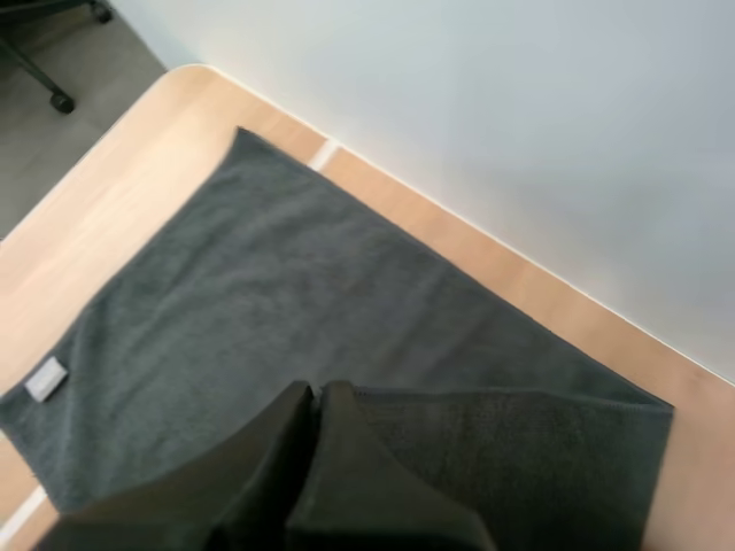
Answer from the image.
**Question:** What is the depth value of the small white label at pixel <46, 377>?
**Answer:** ~37.9 cm.

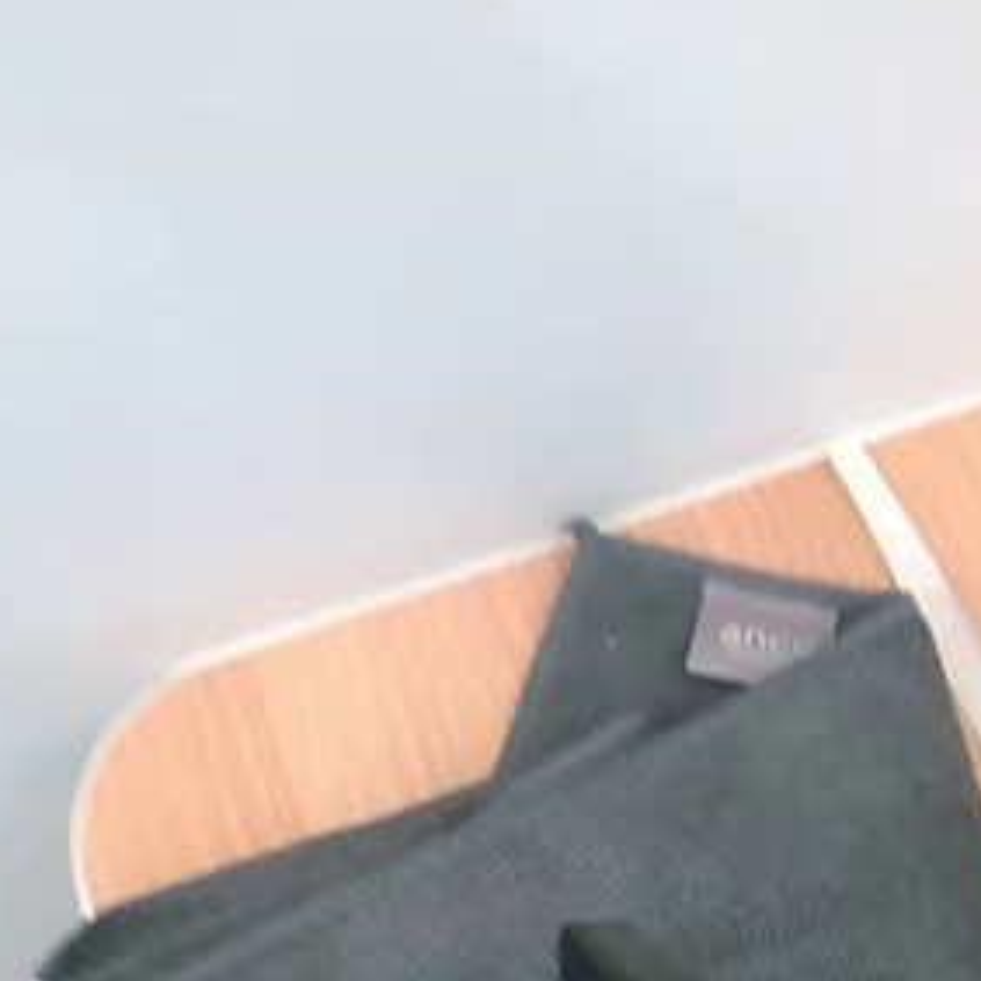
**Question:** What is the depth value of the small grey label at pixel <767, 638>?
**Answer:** ~35.6 cm.

